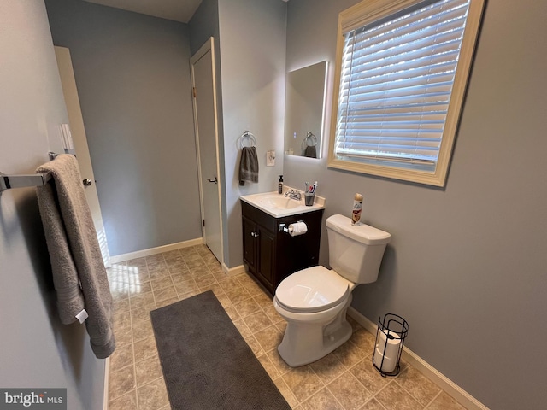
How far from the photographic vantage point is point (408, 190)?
4.56ft

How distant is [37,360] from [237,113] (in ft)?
6.23

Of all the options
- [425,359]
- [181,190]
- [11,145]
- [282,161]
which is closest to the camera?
[11,145]

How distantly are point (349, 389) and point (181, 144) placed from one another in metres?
2.65

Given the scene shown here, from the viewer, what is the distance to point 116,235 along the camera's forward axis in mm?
2586

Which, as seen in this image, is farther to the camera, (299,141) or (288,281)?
(299,141)

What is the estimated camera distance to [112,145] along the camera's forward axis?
2355 millimetres

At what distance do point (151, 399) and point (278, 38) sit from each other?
2755 mm

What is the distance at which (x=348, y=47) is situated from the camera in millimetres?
1618

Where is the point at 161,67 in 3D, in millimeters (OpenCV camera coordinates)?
(-1146, -1418, 2410)

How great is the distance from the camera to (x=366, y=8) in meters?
1.44

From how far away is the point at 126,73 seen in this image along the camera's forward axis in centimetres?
227

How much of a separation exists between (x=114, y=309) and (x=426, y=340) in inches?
91.3

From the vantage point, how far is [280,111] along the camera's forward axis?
2252 millimetres

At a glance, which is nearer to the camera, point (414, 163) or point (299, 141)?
point (414, 163)

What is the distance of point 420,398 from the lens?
1317 millimetres

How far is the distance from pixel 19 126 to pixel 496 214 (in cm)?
182

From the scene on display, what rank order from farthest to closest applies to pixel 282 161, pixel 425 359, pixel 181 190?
pixel 181 190 > pixel 282 161 > pixel 425 359

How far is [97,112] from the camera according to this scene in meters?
2.23

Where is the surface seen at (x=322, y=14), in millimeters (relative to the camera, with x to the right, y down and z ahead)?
(364, -1409, 1738)

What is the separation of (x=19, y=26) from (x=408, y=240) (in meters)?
1.94

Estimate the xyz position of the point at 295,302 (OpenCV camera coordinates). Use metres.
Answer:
(0.13, 0.57, 1.38)

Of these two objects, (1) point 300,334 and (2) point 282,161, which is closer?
(1) point 300,334
